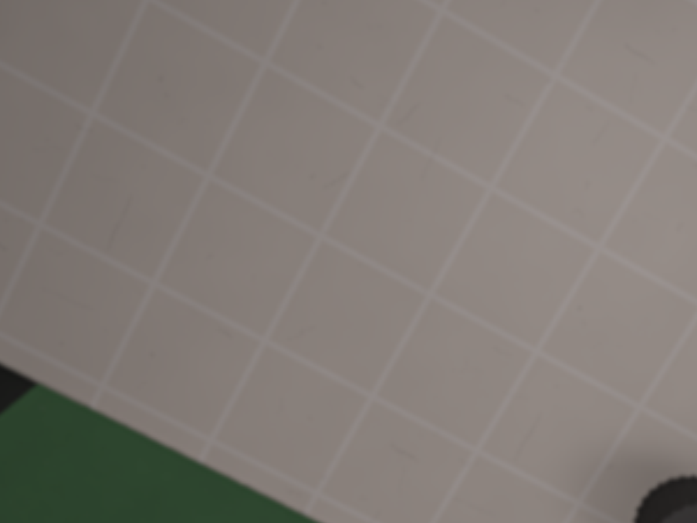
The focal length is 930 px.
Input: Please tell me the depth of the surface at (223, 304) as seen from the camera. Give it in cm.
Output: 33.9
Input: Checking: how far is the surface at (320, 269) from my camera right now? Give it in cm.
Output: 33.3
Input: So how far away from us is the surface at (214, 295) in this picture? Give it in cm.
Output: 33.9
Input: Find the depth of the surface at (251, 107). Give it in cm.
Output: 32.3
Input: Can you tell how far the surface at (380, 38) is from the camera? Give it in cm.
Output: 31.4
Input: Tell me the distance from the viewpoint to the surface at (536, 260). Give it in cm.
Output: 32.5
Input: depth of the surface at (70, 241)
Give it in cm.
Output: 34.0
